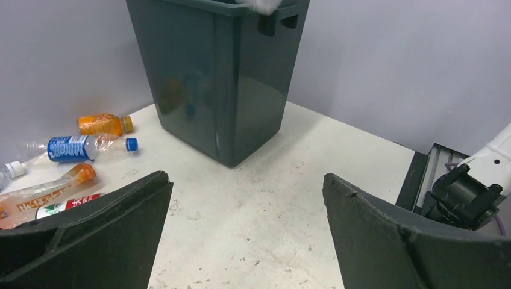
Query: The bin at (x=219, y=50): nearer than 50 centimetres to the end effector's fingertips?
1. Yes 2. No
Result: 1.
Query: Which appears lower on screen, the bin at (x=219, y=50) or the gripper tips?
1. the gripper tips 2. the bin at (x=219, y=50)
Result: 1.
